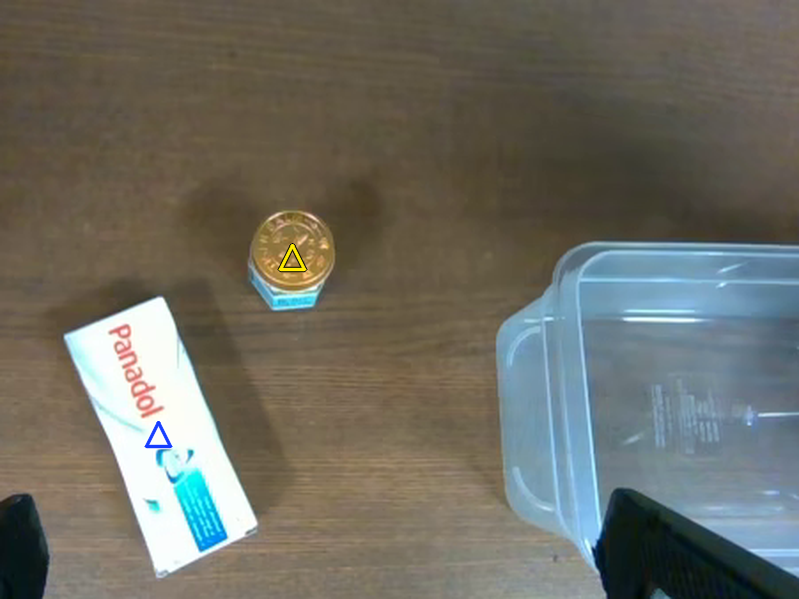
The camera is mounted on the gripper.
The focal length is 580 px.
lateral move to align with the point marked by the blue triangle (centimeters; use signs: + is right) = -7.8
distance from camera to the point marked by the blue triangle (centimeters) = 26.5
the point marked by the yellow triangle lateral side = left
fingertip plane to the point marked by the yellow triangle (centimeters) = 18.6
